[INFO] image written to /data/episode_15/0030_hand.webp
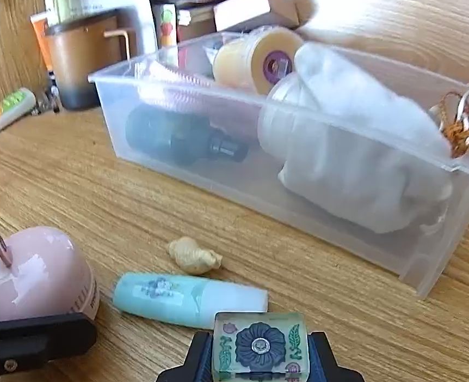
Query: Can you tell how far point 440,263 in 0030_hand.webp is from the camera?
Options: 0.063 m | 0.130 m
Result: 0.130 m
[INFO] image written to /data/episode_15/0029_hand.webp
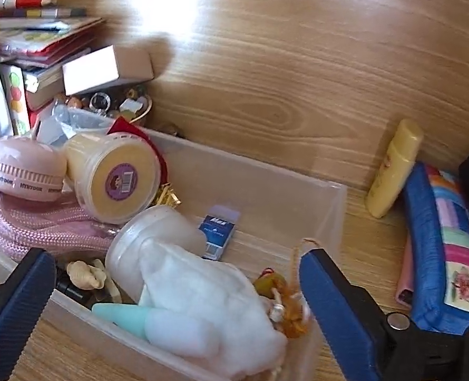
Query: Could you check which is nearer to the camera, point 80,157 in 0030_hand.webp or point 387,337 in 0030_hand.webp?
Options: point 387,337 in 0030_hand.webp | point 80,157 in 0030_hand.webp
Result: point 387,337 in 0030_hand.webp
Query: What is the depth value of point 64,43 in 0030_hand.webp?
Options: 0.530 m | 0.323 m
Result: 0.323 m
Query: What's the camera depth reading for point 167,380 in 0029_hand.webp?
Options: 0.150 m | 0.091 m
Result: 0.150 m
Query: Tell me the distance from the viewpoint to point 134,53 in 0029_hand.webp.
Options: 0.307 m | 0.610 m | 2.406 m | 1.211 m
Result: 0.307 m
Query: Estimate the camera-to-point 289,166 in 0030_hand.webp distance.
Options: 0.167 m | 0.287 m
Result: 0.167 m
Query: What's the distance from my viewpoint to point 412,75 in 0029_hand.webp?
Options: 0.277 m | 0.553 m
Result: 0.277 m
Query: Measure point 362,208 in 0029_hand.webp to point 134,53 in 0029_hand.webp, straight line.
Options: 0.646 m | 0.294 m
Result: 0.294 m
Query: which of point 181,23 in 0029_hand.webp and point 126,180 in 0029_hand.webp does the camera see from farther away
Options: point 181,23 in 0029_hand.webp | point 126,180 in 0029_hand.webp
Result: point 181,23 in 0029_hand.webp
